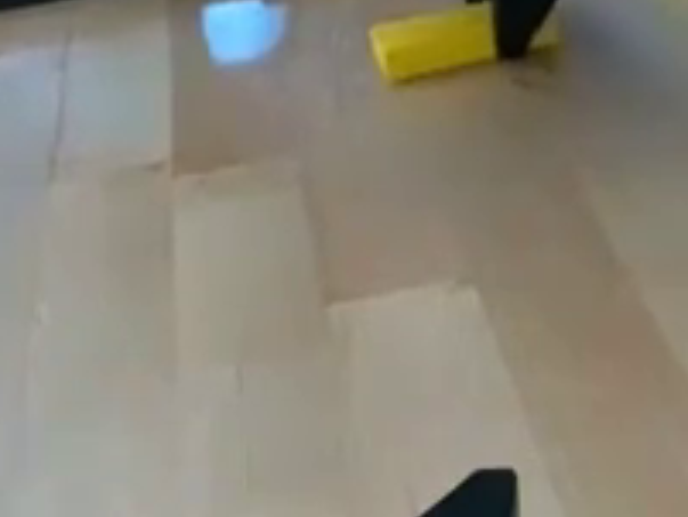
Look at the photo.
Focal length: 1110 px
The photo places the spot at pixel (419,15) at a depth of 0.52 meters.
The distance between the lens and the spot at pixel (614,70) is 0.45 meters.
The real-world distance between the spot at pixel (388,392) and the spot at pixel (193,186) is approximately 0.14 meters.
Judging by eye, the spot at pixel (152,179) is 0.44 meters from the camera.
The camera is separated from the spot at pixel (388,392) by 0.32 meters.
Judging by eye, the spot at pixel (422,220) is 0.39 meters from the camera.
